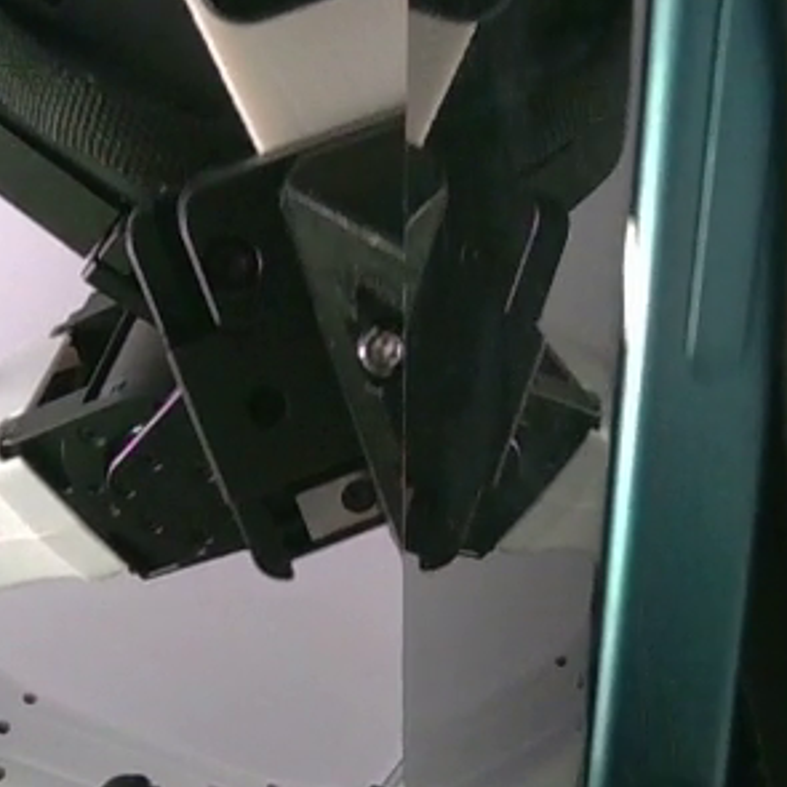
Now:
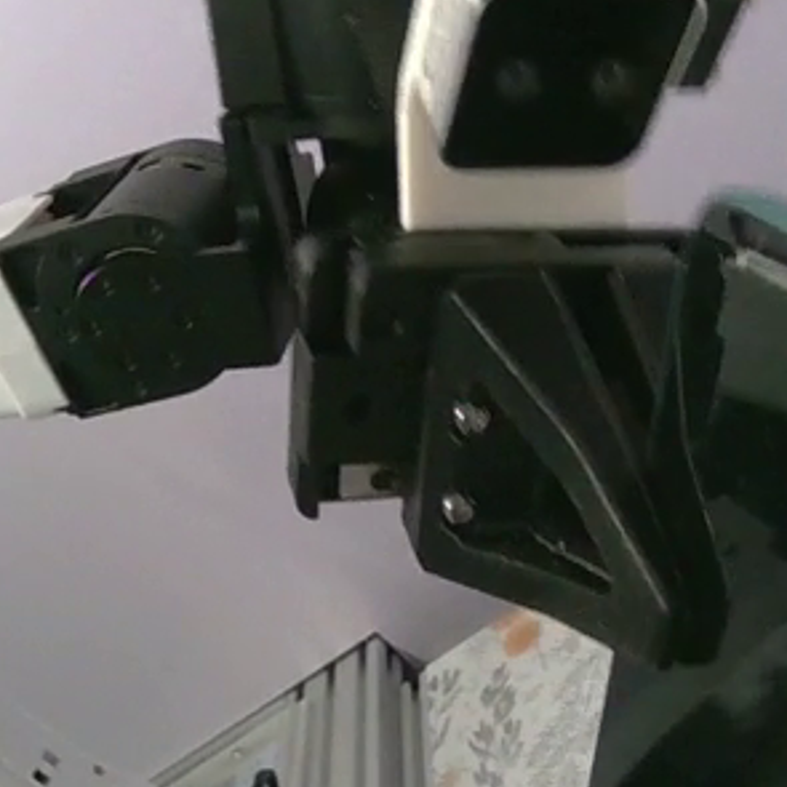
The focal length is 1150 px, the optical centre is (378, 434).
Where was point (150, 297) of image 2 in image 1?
moved
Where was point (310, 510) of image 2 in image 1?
moved
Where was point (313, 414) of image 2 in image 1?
moved
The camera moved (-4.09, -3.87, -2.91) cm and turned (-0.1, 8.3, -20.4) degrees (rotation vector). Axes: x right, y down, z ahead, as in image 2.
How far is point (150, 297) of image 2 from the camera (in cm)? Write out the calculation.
In image 1: it moved, so can't triangulate
Depth by eye ~ 31.6 cm
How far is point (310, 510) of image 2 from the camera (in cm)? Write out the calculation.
In image 1: it moved, so can't triangulate
Depth by eye ~ 26.0 cm
